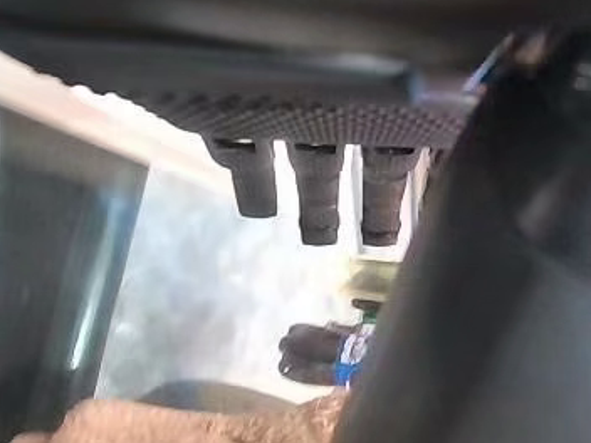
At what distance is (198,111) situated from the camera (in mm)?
89

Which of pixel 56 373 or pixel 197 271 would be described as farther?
pixel 197 271

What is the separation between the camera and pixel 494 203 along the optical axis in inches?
2.61

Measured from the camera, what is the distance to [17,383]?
30.9 centimetres

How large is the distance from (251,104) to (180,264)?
341 millimetres

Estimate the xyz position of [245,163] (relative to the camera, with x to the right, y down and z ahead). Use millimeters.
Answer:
(-14, -16, 149)

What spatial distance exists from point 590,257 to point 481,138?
2.2 cm

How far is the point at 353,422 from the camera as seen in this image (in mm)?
80

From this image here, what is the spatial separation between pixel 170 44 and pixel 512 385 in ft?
0.204

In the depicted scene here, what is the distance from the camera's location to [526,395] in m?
0.062

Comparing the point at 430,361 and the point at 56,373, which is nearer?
the point at 430,361

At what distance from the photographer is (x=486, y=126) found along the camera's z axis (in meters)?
0.066

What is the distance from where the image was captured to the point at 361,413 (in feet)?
0.259

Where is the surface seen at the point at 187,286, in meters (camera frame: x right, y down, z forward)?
(-0.087, 0.053, 0.420)

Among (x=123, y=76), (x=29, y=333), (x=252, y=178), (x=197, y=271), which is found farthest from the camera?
(x=197, y=271)

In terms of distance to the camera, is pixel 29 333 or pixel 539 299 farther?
pixel 29 333

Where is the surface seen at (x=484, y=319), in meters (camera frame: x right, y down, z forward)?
(0.027, 0.014, 0.069)

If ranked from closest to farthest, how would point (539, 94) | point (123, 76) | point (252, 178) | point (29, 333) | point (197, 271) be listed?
1. point (539, 94)
2. point (123, 76)
3. point (252, 178)
4. point (29, 333)
5. point (197, 271)

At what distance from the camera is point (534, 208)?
0.060 meters

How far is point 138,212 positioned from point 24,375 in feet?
0.423

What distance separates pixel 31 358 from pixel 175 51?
1.003 ft

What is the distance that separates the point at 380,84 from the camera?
0.221 feet
